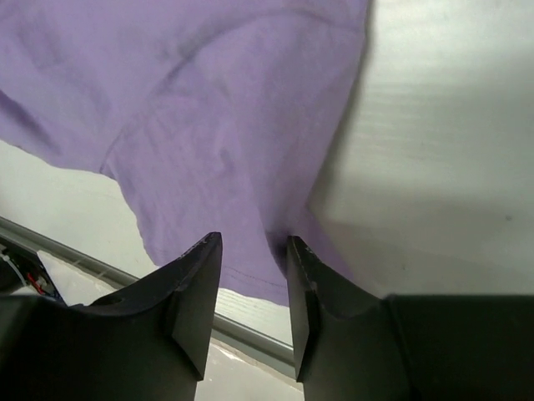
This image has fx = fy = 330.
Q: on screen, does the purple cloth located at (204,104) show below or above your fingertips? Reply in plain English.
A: In the image, the purple cloth located at (204,104) is above the fingertips.
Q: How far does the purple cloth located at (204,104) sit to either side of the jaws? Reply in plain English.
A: Laterally, the purple cloth lies away from the gripper tips by 27 millimeters left.
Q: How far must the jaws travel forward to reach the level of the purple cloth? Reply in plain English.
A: The purple cloth lies ahead of the gripper tips, along the gripper axis, by 69 millimeters.
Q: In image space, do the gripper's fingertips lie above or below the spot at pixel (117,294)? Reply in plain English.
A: The gripper's fingertips appear above the spot at pixel (117,294) in the 2D image.
